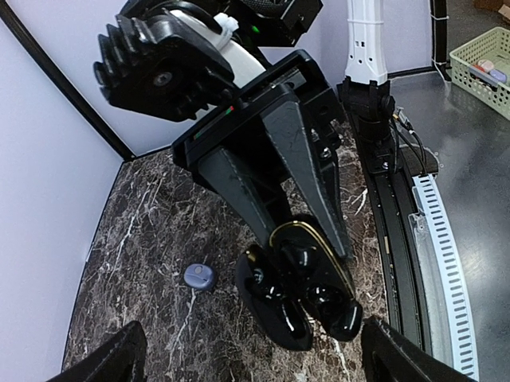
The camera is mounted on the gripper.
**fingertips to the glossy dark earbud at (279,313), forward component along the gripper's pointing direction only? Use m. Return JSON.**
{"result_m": 0.011}

